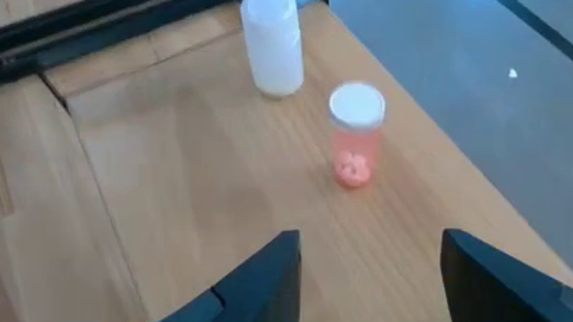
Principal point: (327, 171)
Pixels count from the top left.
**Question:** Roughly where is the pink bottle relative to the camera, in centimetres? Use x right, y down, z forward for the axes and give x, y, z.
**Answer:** [1.0, -3.4, 21.9]

